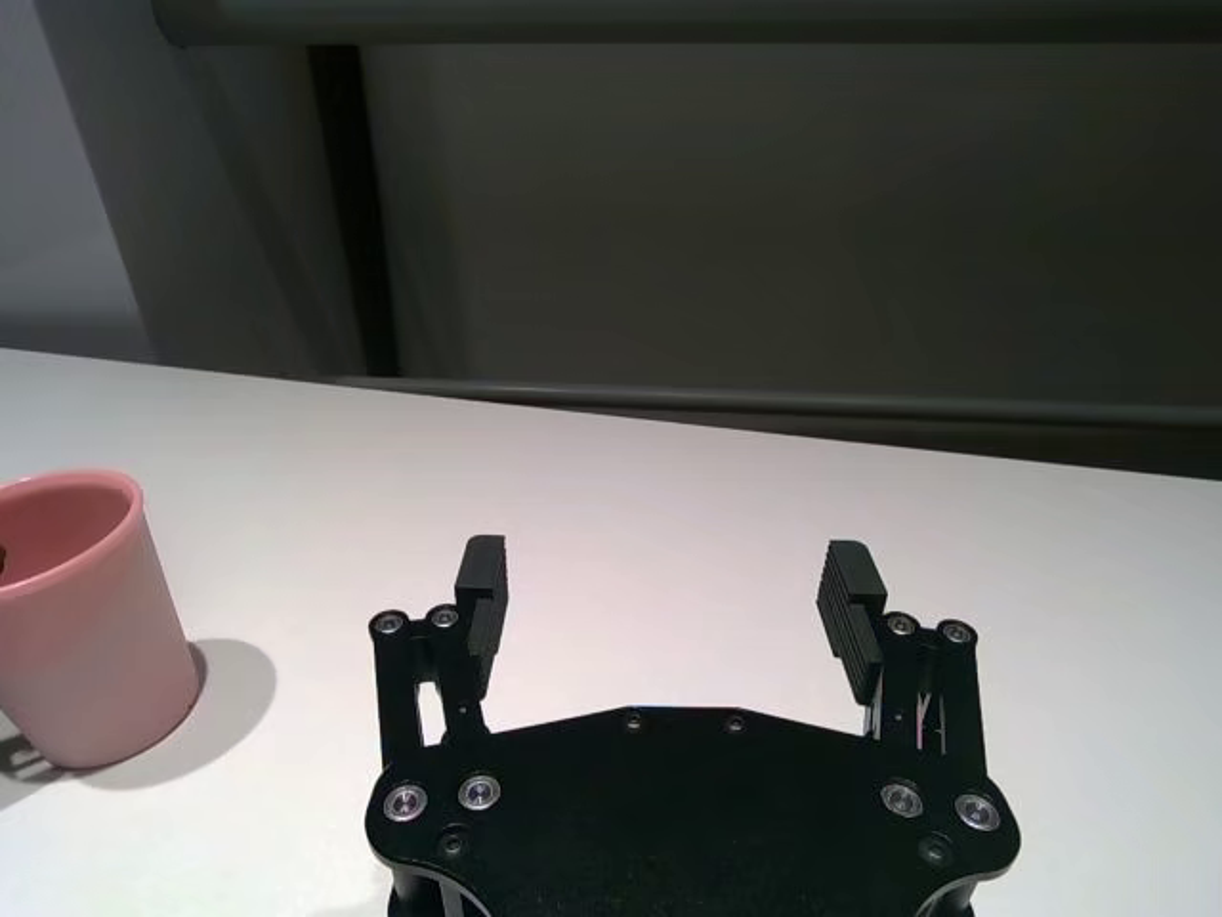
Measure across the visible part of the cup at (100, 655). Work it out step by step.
Physical size ≈ 10.0 cm
Edges: (100, 472), (100, 765)
Apparent size = 765 - 472 = 293 px
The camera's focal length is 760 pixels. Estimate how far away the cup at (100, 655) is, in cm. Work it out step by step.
Depth = focal length × physical size / apparent size = 760 × 10.0 / 293 = 25.9 cm
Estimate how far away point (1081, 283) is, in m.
0.848
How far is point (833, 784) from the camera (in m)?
0.108
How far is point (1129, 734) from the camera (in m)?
0.268
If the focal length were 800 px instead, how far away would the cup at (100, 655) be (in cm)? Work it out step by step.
Depth = focal length × physical size / apparent size = 800 × 10.0 / 293 = 27.3 cm
